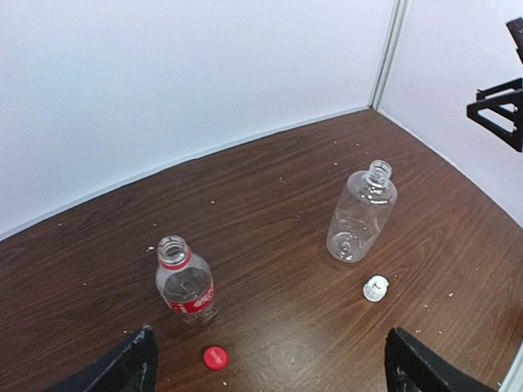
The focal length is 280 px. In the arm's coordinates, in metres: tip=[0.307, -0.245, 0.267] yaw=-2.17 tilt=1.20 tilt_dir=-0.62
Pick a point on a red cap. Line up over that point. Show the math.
Red cap: pixel (215, 357)
Spot straight below the gripper: below the image
Offset right in the image ~ -0.054 m
Offset up in the image ~ 0.045 m
Image right, in the arm's axes = (cos(yaw), sin(yaw)) = (cos(-2.17), sin(-2.17)) = (-0.564, -0.826)
Image up, in the arm's axes = (-sin(yaw), cos(yaw)) = (0.826, -0.564)
Move = offset right * image right + offset up * image up = -0.054 * (-0.564, -0.826) + 0.045 * (0.826, -0.564) = (0.068, 0.019) m
New position = tip + move = (0.307, -0.245) + (0.068, 0.019) = (0.375, -0.226) m
Distance to move = sqrt(0.068**2 + 0.019**2) = 0.071 m
Lined up already (within 0.02 m)? 0.071 >= 0.02, so no
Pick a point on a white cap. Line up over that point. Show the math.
White cap: pixel (374, 290)
Spot straight below the gripper: below the image
Offset right in the image ~ 0.162 m
Offset up in the image ~ 0.139 m
Image right, in the arm's axes = (cos(yaw), sin(yaw)) = (cos(-2.17), sin(-2.17)) = (-0.564, -0.826)
Image up, in the arm's axes = (-sin(yaw), cos(yaw)) = (0.826, -0.564)
Move = offset right * image right + offset up * image up = 0.162 * (-0.564, -0.826) + 0.139 * (0.826, -0.564) = (0.023, -0.212) m
New position = tip + move = (0.307, -0.245) + (0.023, -0.212) = (0.330, -0.457) m
Distance to move = sqrt(0.023**2 + (-0.212)**2) = 0.213 m
Lined up already (within 0.02 m)? 0.213 >= 0.02, so no
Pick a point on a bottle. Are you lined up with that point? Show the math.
Bottle: pixel (369, 195)
Spot straight below the gripper: below the image
Offset right in the image ~ 0.127 m
Offset up in the image ~ 0.208 m
Image right, in the arm's axes = (cos(yaw), sin(yaw)) = (cos(-2.17), sin(-2.17)) = (-0.564, -0.826)
Image up, in the arm's axes = (-sin(yaw), cos(yaw)) = (0.826, -0.564)
Move = offset right * image right + offset up * image up = 0.127 * (-0.564, -0.826) + 0.208 * (0.826, -0.564) = (0.100, -0.222) m
New position = tip + move = (0.307, -0.245) + (0.100, -0.222) = (0.407, -0.467) m
Distance to move = sqrt(0.100**2 + (-0.222)**2) = 0.243 m
Lined up (within 0.02 m)? 0.243 >= 0.02, so no
